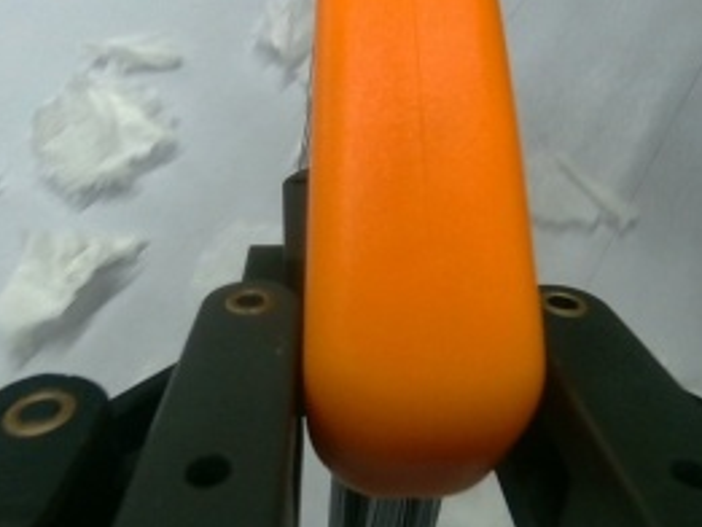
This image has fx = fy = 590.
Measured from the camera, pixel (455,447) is 6.8 centimetres away.
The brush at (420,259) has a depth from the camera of 7.3 centimetres.
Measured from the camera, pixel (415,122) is 8.0 centimetres away.
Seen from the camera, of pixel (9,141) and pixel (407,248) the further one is pixel (9,141).
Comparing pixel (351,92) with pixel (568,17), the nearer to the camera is pixel (351,92).
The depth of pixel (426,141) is 7.9 centimetres.
